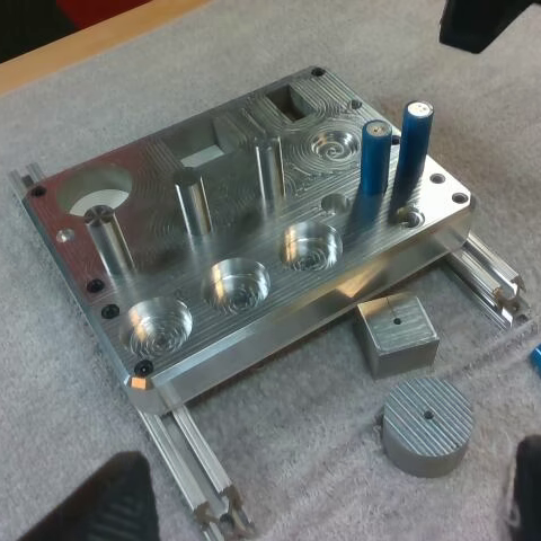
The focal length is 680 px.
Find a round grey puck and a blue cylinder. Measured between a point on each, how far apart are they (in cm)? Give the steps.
Round grey puck: at (427, 414), depth ≈ 38.4 cm
Blue cylinder: at (377, 134), depth ≈ 41.1 cm
Offset in the image plane ≈ 16.4 cm
Depth offset = 41.1 − 38.4 = 2.7 cm
Straight-line distance = √(offset in the image plane² + depth offset²) = √(16.4² + 2.7²) = 16.6 cm
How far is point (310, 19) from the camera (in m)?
0.67
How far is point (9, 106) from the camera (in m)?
0.61
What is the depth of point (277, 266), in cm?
41.3
